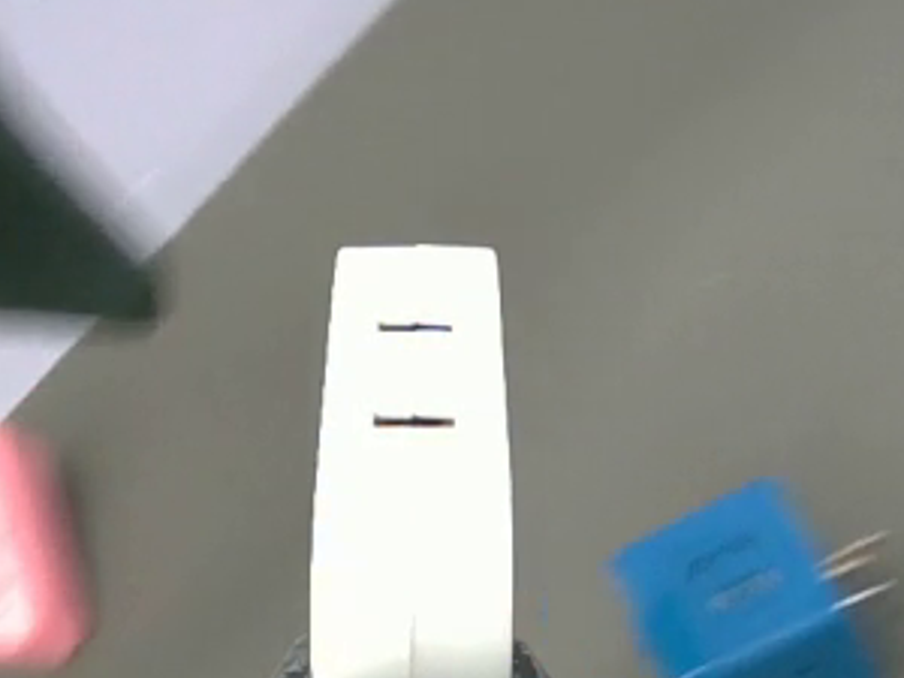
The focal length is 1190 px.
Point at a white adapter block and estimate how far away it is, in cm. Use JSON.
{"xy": [408, 513], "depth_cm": 9.8}
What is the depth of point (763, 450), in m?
0.457
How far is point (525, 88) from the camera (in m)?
0.653
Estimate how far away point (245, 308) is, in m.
0.661
